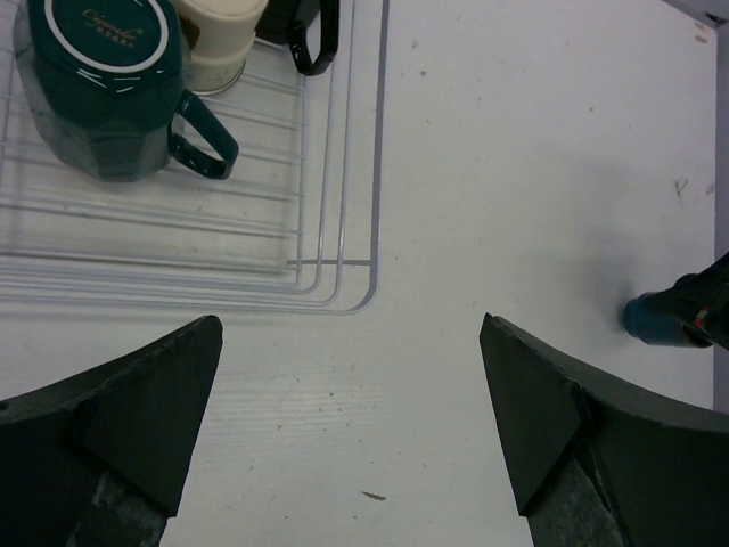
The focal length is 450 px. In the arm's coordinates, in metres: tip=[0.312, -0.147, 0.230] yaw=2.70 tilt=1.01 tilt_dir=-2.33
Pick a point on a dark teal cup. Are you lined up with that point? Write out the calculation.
Dark teal cup: at (103, 63)
Where the gripper would land, going straight down: (230, 331)
Error right in the image: about -0.082 m
Error up in the image: about 0.119 m
Image right, in the arm's axes = (cos(yaw), sin(yaw)) = (cos(2.70), sin(2.70)) = (-0.904, 0.427)
Image up, in the arm's axes = (-sin(yaw), cos(yaw)) = (-0.427, -0.904)
Move = error right * image right + error up * image up = -0.082 * (-0.904, 0.427) + 0.119 * (-0.427, -0.904) = (0.023, -0.143) m
Target = tip + move = (0.312, -0.147) + (0.023, -0.143) = (0.335, -0.290) m
Length of the move = sqrt(0.023^2 + (-0.143)^2) = 0.145 m
Lined up (within 0.02 m)? 0.145 >= 0.02, so no
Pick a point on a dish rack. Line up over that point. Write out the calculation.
Dish rack: at (279, 236)
Where the gripper would land, going straight down: (230, 331)
Error right in the image: about 0.036 m
Error up in the image: about 0.076 m
Image right, in the arm's axes = (cos(yaw), sin(yaw)) = (cos(2.70), sin(2.70)) = (-0.904, 0.427)
Image up, in the arm's axes = (-sin(yaw), cos(yaw)) = (-0.427, -0.904)
Move = error right * image right + error up * image up = 0.036 * (-0.904, 0.427) + 0.076 * (-0.427, -0.904) = (-0.065, -0.053) m
Target = tip + move = (0.312, -0.147) + (-0.065, -0.053) = (0.247, -0.200) m
Length of the move = sqrt((-0.065)^2 + (-0.053)^2) = 0.084 m
Lined up before moving (within 0.02 m)? 0.084 >= 0.02, so no
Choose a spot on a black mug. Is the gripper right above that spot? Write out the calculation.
Black mug: at (285, 22)
Where the gripper would land, going straight down: (230, 331)
Error right in the image: about 0.022 m
Error up in the image: about 0.229 m
Image right, in the arm's axes = (cos(yaw), sin(yaw)) = (cos(2.70), sin(2.70)) = (-0.904, 0.427)
Image up, in the arm's axes = (-sin(yaw), cos(yaw)) = (-0.427, -0.904)
Move = error right * image right + error up * image up = 0.022 * (-0.904, 0.427) + 0.229 * (-0.427, -0.904) = (-0.118, -0.198) m
Target = tip + move = (0.312, -0.147) + (-0.118, -0.198) = (0.194, -0.345) m
Length of the move = sqrt((-0.118)^2 + (-0.198)^2) = 0.230 m
Lined up (within 0.02 m)? 0.230 >= 0.02, so no
